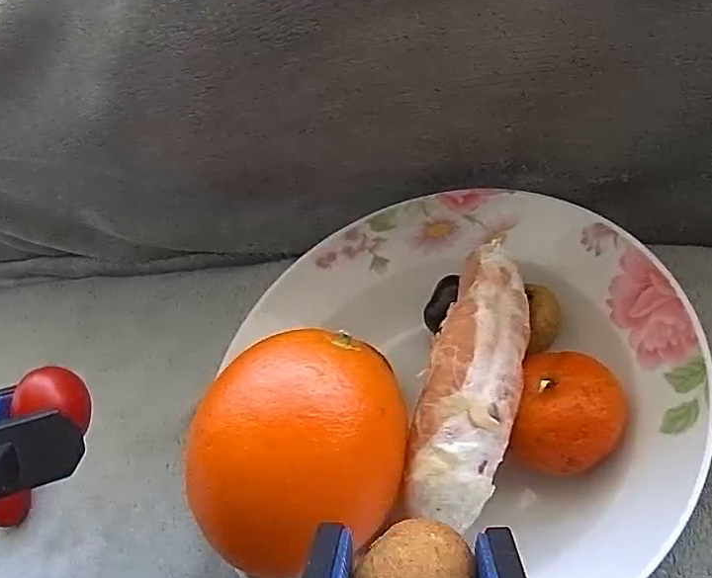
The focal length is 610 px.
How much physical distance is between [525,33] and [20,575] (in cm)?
32.3

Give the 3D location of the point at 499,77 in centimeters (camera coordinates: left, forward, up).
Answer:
(-4.7, 19.4, 7.3)

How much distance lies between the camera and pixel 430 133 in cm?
22.3

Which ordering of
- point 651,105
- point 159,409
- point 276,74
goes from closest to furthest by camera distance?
point 651,105, point 276,74, point 159,409

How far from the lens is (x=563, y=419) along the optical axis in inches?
6.56

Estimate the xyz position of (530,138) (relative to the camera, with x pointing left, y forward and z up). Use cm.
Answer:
(-6.2, 21.3, 5.6)

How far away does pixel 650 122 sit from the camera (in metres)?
0.19

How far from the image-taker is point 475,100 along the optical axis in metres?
0.20

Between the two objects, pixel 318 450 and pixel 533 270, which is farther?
pixel 533 270

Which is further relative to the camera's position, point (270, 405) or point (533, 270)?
point (533, 270)

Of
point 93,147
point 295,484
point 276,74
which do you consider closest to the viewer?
point 295,484

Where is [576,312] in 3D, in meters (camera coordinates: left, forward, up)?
(-0.079, 0.211, -0.007)

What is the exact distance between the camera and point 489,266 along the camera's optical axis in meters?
0.19

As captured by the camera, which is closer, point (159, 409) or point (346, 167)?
point (346, 167)

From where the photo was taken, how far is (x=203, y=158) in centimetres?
24.4

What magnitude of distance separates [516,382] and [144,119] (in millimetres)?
169

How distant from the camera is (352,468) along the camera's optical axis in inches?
5.94

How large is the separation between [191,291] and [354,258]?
10.9 cm

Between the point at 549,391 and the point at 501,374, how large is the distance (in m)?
0.02

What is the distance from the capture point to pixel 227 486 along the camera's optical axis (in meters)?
0.15

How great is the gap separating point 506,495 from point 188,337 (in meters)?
0.18

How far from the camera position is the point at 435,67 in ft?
0.65

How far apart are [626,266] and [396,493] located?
11.3cm
